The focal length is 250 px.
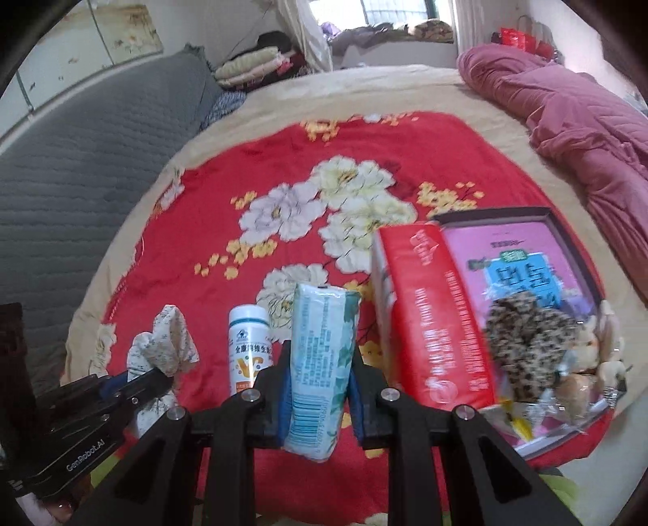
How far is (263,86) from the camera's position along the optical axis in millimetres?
1297

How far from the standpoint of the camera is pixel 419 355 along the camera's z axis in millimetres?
157

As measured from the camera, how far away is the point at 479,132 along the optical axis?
463mm

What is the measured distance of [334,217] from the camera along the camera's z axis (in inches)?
14.55

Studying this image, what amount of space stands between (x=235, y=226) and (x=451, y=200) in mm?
373

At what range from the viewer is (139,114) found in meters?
0.661

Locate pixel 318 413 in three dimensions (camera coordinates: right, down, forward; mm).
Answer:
(-1, 53, 92)

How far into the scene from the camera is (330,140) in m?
0.513

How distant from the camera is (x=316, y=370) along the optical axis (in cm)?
9.2

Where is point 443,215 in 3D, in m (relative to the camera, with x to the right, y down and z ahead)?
(0.161, -0.089, 0.292)

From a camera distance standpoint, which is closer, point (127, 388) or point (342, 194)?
point (127, 388)

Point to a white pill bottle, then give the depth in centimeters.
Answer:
[246,343], 24.2 centimeters

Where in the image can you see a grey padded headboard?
(81, 162)

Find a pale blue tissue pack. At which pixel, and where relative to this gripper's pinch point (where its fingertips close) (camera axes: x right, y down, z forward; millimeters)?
(320, 343), offset (-1, -14, -38)

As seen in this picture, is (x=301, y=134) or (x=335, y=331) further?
(x=301, y=134)

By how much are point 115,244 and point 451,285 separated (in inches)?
32.65

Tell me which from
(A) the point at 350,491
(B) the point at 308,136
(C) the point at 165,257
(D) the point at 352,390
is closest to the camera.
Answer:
(D) the point at 352,390

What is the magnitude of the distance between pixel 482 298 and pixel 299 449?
254 mm

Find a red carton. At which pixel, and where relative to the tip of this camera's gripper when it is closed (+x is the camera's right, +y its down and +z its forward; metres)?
[429,323], offset (0.078, -0.007, 0.038)

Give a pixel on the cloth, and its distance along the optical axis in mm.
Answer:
(165,340), 131 mm

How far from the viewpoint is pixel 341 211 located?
37.7 centimetres

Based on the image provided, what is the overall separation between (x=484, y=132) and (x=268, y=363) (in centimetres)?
72.1

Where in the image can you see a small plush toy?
(600,348)
